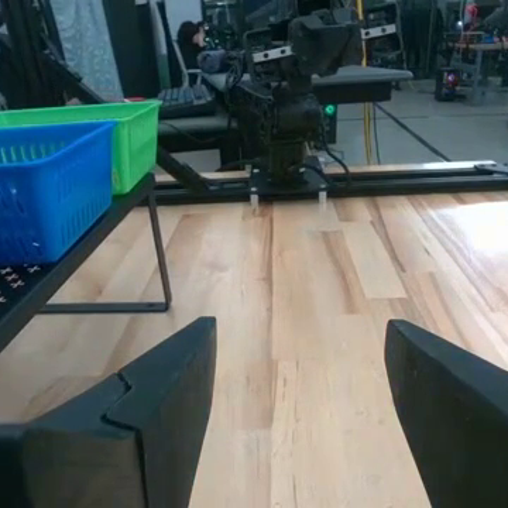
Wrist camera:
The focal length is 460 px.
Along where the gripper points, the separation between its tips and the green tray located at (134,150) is ten inches.
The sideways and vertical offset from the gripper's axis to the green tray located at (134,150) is four inches left and zero inches up.
